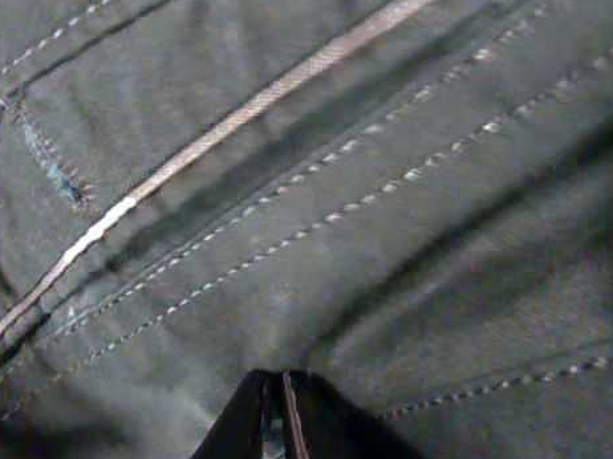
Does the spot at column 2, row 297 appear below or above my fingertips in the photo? above
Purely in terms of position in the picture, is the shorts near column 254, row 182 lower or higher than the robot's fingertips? higher
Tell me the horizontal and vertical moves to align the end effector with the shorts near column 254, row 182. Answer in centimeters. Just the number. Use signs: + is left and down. 0, -4
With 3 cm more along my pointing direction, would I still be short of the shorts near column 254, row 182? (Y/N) N
